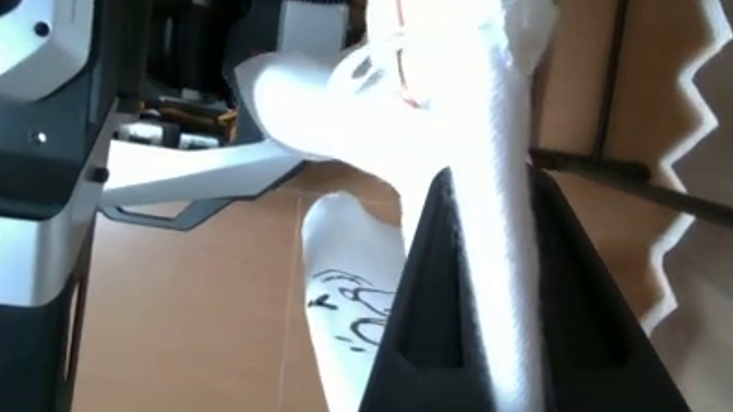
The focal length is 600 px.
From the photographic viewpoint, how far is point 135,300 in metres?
1.340

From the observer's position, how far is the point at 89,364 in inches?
53.91

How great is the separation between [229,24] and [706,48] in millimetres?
925

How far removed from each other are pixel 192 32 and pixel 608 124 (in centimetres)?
80.4

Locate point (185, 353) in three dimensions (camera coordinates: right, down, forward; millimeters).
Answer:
(-389, 322, 1362)

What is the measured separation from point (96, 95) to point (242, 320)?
3.350ft

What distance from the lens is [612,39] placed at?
44.69 inches

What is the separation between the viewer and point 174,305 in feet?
4.402

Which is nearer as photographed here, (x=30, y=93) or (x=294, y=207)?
(x=30, y=93)

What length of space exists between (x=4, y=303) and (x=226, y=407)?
109.6cm

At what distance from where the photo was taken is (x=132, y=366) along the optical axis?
1373 millimetres

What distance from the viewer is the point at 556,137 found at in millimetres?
1182

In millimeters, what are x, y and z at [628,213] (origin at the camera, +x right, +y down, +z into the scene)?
(551, 16, 1198)

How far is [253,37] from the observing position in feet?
3.597

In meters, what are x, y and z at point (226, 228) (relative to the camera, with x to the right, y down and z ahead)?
(-0.289, 0.047, 1.303)

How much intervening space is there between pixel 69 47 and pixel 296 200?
0.919 m

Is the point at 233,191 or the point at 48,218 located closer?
the point at 48,218

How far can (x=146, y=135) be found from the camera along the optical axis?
1100 mm

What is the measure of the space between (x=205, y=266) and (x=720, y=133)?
1082mm

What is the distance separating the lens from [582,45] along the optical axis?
1.140 meters

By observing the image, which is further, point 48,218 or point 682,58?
point 682,58
